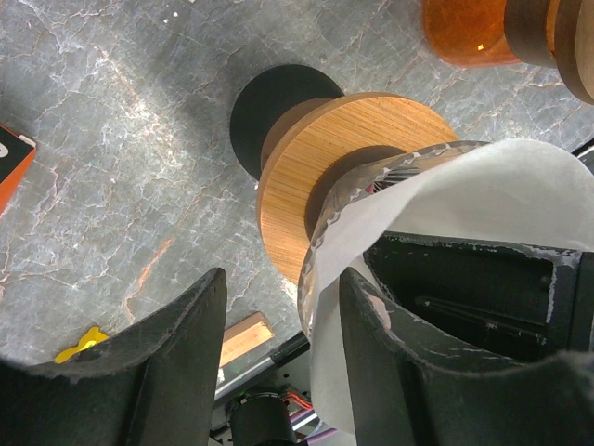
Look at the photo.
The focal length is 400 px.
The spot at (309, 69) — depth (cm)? 28.0 centimetres
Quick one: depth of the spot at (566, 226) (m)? 0.134 metres
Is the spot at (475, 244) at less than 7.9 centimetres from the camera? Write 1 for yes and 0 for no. 0
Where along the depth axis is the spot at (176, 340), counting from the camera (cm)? 8.2 centimetres
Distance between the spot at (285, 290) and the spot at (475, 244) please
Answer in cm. 26.9 centimetres
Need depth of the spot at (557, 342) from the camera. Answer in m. 0.105 metres
